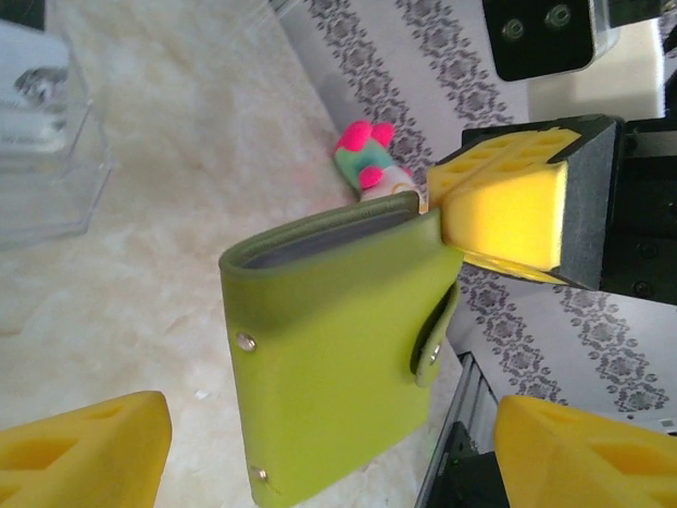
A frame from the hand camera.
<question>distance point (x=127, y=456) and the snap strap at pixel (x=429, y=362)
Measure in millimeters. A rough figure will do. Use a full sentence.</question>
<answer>In the real scene, point (x=127, y=456) and the snap strap at pixel (x=429, y=362) are separated by 106 mm, point to point.</answer>
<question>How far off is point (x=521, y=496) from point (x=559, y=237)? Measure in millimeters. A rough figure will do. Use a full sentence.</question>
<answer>As the crow flies, point (x=559, y=237) to point (x=521, y=496) is 78 mm.</answer>
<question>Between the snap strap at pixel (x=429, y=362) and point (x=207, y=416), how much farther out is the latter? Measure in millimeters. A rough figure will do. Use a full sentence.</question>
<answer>Point (x=207, y=416) sits deeper in the scene than the snap strap at pixel (x=429, y=362), by 100 mm.</answer>
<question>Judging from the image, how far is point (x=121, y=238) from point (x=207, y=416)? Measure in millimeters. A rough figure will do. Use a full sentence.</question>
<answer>The direct distance between point (x=121, y=238) and point (x=207, y=416) works out to 121 mm.</answer>
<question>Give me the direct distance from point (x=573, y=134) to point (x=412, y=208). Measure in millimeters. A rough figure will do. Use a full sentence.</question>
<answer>Measured point to point, point (x=573, y=134) and point (x=412, y=208) are 63 mm apart.</answer>
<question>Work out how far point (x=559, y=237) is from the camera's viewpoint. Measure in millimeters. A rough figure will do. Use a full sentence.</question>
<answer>From the lens, point (x=559, y=237) is about 132 mm away.</answer>
